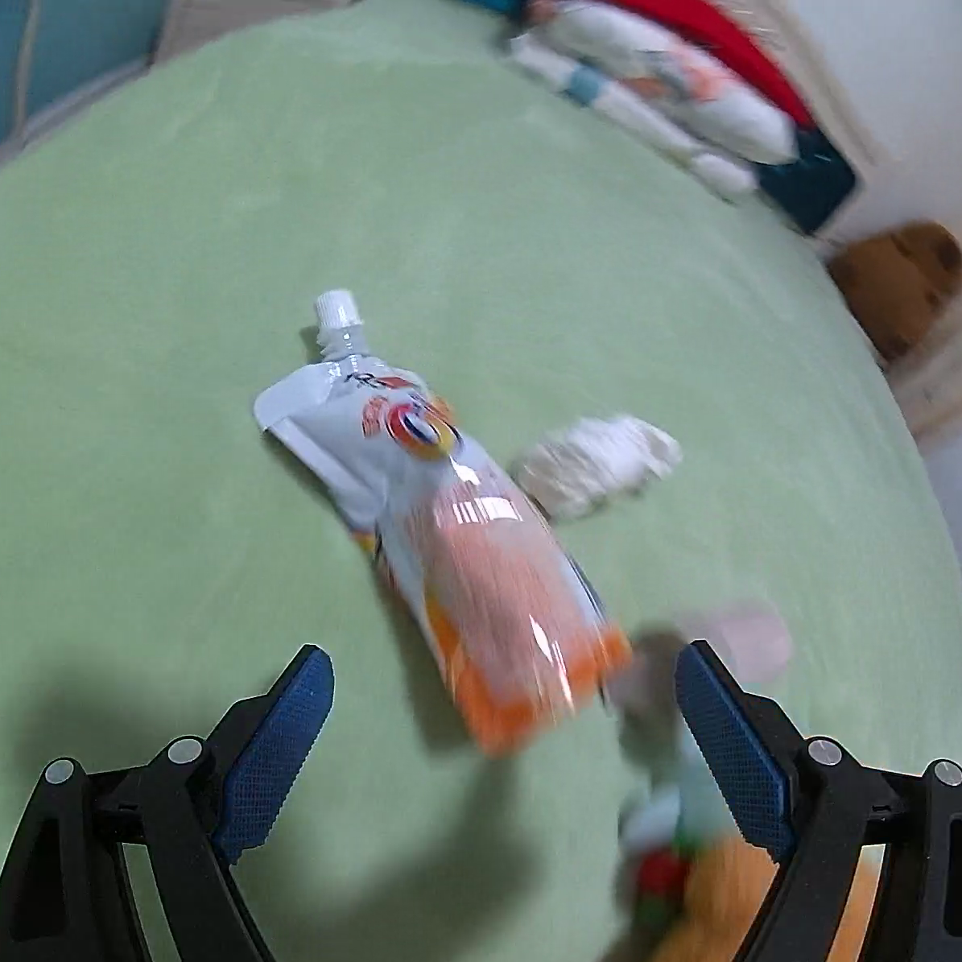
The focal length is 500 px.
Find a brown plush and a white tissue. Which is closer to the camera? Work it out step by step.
Brown plush: at (898, 278), depth: about 134.1 cm
White tissue: at (599, 460), depth: about 21.1 cm
Comparison: 21.1 < 134.1
Closer: white tissue
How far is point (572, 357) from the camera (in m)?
0.272
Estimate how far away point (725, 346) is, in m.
0.426
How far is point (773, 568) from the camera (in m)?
0.300
